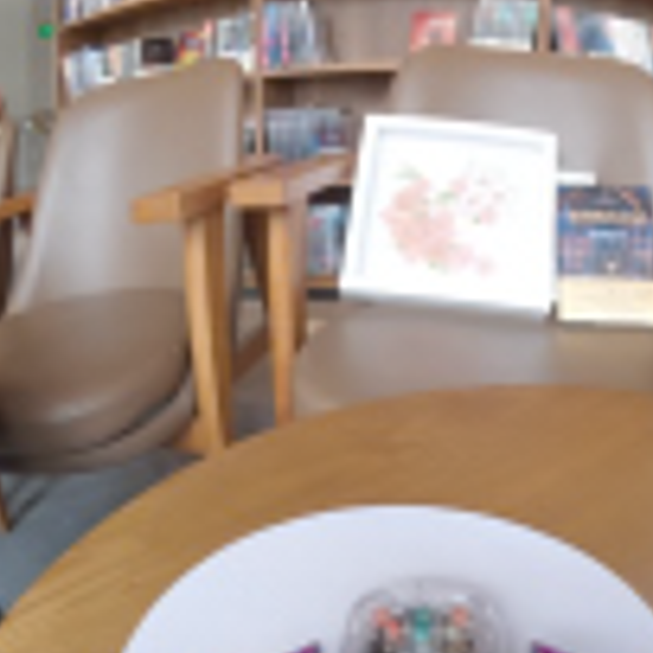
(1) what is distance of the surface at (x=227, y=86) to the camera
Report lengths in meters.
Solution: 0.967 meters
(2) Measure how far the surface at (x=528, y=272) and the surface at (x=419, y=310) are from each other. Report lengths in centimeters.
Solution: 16.7 centimeters
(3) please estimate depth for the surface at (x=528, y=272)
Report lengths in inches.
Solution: 30.0 inches
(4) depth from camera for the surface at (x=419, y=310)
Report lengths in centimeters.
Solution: 76.6 centimeters
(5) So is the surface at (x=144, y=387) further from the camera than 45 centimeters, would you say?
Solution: yep
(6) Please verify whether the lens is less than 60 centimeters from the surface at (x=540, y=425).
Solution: yep
